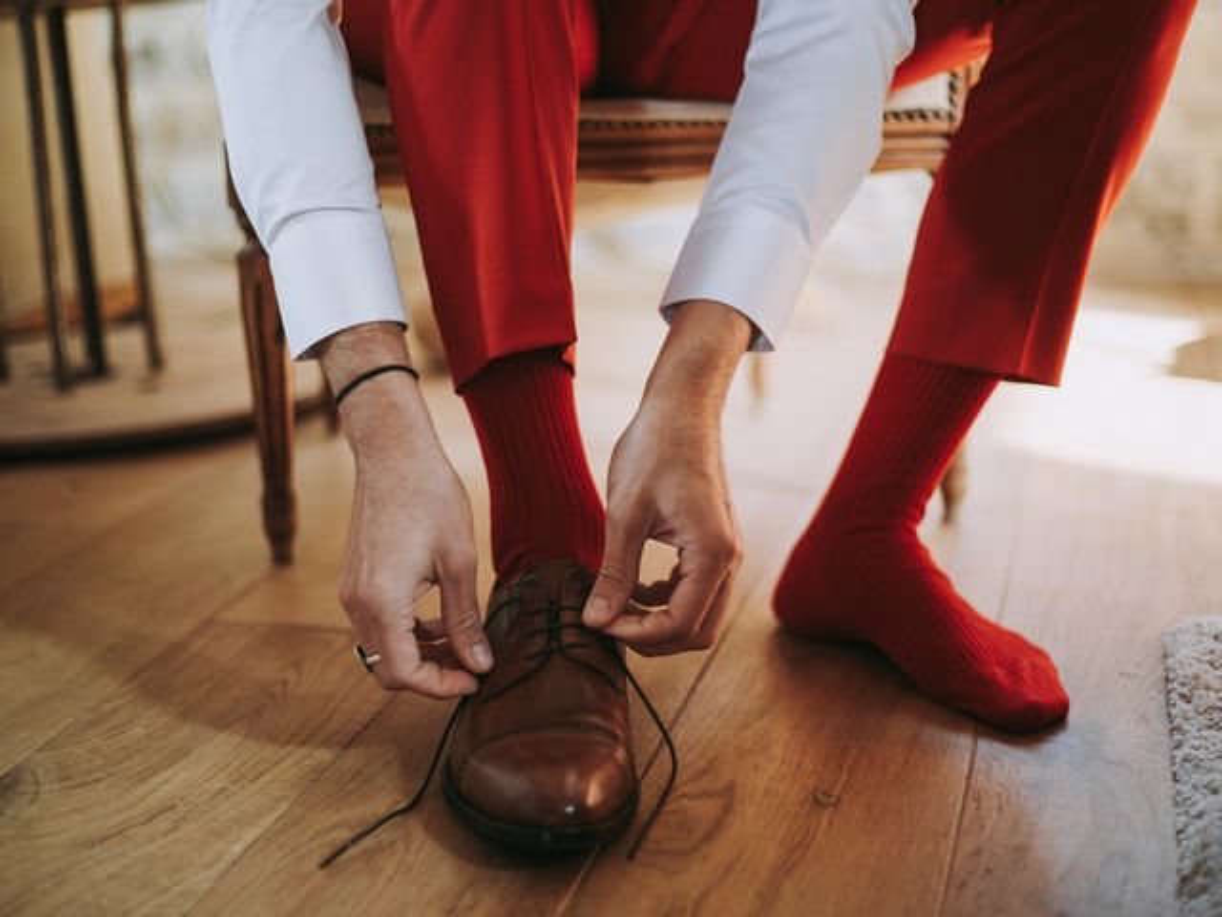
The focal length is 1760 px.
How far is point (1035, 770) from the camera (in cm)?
110.5
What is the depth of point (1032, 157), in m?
1.173
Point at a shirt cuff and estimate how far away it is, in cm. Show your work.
Position in the image: (743, 268)
Edges: (680, 256), (804, 279)
Size in the image = √((804 − 680)² + (279 − 256)²) = 126 px
Physical size ≈ 7.6 cm
Distance = focal length × physical size / size in the image = 1760 × 7.6 / 126 = 106.2 cm
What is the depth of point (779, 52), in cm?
108.9
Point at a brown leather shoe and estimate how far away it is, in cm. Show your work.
Position in the image: (547, 723)
Edges: (543, 849), (554, 562)
Size in the image = √((554 − 543)² + (849 − 562)²) = 287 px
Physical size ≈ 16.9 cm
Distance = focal length × physical size / size in the image = 1760 × 16.9 / 287 = 103.6 cm
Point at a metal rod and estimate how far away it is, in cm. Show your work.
Position in the image: (44, 197)
Edges: (25, 6), (63, 388)
Size in the image = √((63 − 25)² + (388 − 6)²) = 384 px
Physical size ≈ 38.6 cm
Distance = focal length × physical size / size in the image = 1760 × 38.6 / 384 = 176.9 cm
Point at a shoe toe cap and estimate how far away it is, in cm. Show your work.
Position in the image: (550, 780)
Edges: (457, 780), (634, 780)
Size in the image = 634 − 457 = 177 px
Physical size ≈ 10.1 cm
Distance = focal length × physical size / size in the image = 1760 × 10.1 / 177 = 100.4 cm
